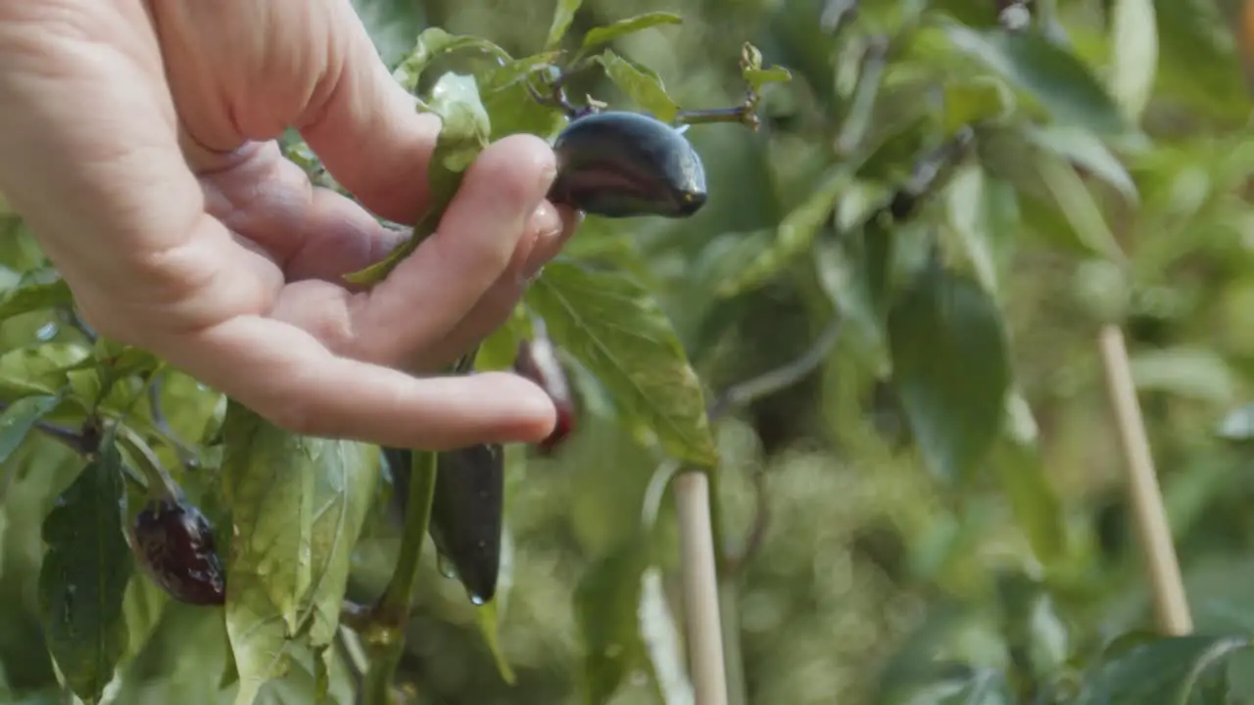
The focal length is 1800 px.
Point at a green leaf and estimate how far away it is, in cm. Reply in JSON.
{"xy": [287, 539], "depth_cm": 32.6}
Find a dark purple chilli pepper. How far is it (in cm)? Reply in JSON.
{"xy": [462, 511], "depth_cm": 37.9}
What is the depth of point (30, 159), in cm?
26.1
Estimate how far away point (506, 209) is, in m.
0.288
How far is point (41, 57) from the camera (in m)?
0.259
